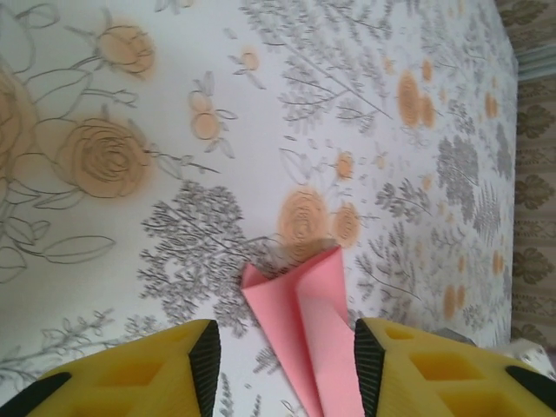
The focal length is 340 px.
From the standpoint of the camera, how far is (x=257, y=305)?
156 mm

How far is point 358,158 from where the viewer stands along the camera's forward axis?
0.229 m

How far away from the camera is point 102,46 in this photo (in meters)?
0.112

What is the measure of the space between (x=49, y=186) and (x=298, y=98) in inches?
5.00

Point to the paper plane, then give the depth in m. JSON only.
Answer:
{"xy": [304, 321], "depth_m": 0.170}

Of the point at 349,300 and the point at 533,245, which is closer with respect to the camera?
the point at 349,300

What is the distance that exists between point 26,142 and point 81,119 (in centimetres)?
1.7

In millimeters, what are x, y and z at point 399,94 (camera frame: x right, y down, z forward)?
(97, -94, 275)

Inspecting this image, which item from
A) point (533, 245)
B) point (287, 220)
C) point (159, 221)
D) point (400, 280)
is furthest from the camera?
point (533, 245)

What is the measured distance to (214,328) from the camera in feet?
0.285

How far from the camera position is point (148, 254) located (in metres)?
0.124

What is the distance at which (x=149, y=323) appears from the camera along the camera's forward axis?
12.4cm

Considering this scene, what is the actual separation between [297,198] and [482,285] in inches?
15.90

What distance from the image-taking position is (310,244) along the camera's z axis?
19.2cm

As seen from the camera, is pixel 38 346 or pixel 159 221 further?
pixel 159 221

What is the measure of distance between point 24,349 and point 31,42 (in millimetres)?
90

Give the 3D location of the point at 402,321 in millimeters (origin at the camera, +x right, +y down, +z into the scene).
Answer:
(101, 93, 279)

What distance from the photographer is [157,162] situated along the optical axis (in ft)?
0.416
